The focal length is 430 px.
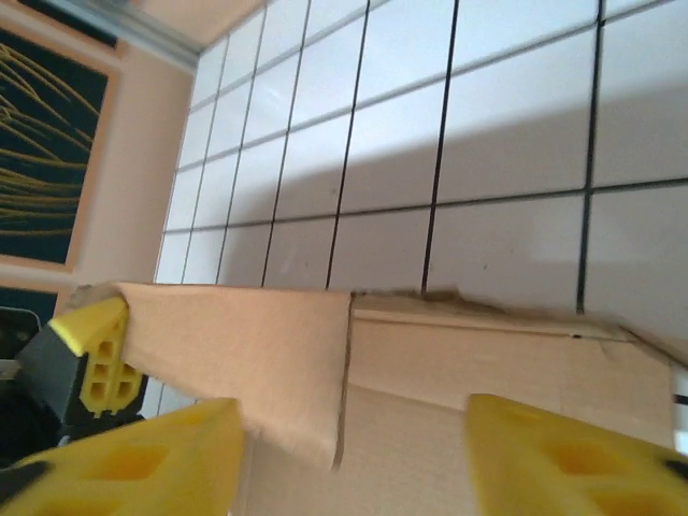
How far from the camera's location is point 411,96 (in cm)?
33.5

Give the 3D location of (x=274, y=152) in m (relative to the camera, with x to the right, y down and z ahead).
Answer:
(-0.076, -0.122, 0.468)

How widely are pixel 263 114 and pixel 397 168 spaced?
0.791 ft

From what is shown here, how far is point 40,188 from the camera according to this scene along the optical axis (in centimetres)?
60.4

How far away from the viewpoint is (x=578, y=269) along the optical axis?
0.224 meters

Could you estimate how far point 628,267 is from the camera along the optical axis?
0.208 meters

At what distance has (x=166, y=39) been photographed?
0.703 meters

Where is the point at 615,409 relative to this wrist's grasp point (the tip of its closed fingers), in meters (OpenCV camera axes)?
(0.126, 0.035, 0.105)

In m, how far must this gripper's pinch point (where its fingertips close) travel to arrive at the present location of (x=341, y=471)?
0.249

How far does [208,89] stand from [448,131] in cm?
47.1

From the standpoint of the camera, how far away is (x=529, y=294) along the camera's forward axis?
24.0 centimetres

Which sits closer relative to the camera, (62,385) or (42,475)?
(42,475)

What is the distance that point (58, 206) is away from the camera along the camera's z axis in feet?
2.031

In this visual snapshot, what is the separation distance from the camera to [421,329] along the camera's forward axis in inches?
11.16

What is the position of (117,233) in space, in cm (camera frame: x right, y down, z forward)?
(-35.7, -4.5, 66.6)

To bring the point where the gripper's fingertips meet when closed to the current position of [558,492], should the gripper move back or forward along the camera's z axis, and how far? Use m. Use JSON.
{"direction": "back", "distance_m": 0.037}

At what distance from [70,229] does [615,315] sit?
0.689 meters

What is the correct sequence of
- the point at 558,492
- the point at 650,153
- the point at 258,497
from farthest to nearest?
1. the point at 258,497
2. the point at 650,153
3. the point at 558,492

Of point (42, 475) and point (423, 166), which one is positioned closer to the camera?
point (42, 475)

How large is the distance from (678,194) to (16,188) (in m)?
0.731

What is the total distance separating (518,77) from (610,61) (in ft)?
0.171

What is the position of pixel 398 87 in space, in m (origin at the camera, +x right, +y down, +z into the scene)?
(0.045, -0.143, 0.347)

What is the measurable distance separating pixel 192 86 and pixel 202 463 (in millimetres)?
735

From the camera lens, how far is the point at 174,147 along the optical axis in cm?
70.5

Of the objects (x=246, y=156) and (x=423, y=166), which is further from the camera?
(x=246, y=156)

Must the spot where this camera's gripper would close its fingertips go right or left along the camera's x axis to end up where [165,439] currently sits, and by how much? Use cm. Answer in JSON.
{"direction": "left", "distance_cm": 3.2}

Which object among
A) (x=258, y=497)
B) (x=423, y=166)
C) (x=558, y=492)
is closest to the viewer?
(x=558, y=492)
